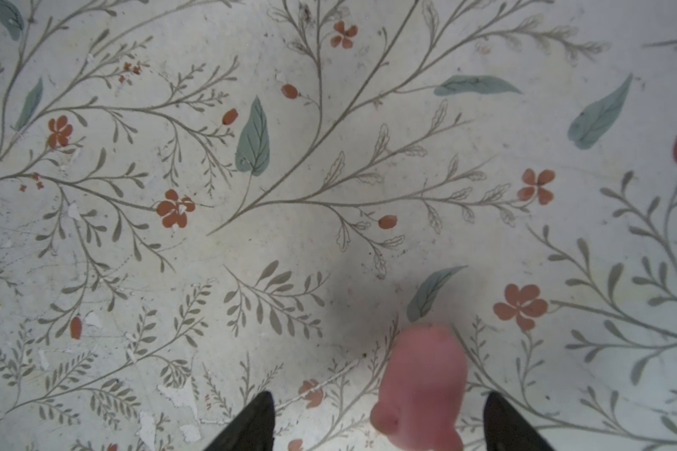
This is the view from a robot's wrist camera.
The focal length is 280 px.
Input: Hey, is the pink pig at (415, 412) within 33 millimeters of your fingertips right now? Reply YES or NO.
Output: YES.
